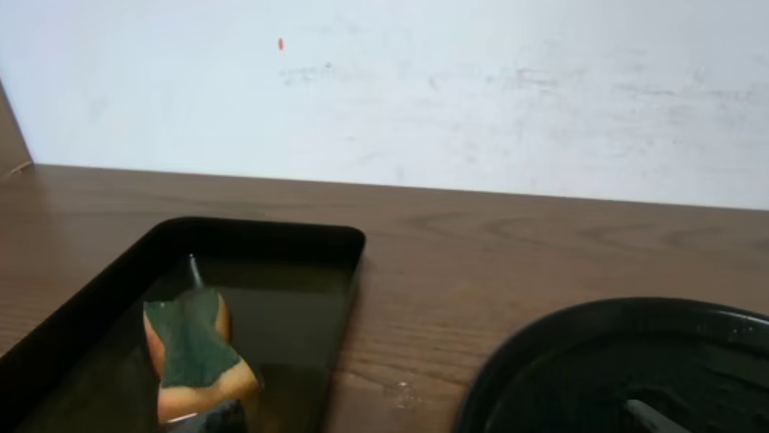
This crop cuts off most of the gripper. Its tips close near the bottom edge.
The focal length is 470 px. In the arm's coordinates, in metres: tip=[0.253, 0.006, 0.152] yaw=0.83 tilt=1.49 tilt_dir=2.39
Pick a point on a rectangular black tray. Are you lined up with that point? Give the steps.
Rectangular black tray: pixel (61, 400)
Going straight down, the gripper lands: below the picture
Error right in the picture ≈ -0.221 m
Error up in the picture ≈ 0.139 m
Picture right, in the arm's axes = (cos(yaw), sin(yaw)) = (cos(0.83), sin(0.83)) = (0.675, 0.738)
Picture up, in the arm's axes = (-sin(yaw), cos(yaw)) = (-0.738, 0.675)
Move = error right × picture right + error up × picture up = -0.221 × (0.675, 0.738) + 0.139 × (-0.738, 0.675) = (-0.252, -0.069) m
Goal = tip + move = (0.253, 0.006) + (-0.252, -0.069) = (0.001, -0.063) m
Length of the move = √((-0.252)² + (-0.069)²) = 0.261 m
Lined up (within 0.02 m)? 0.261 ≥ 0.02, so no
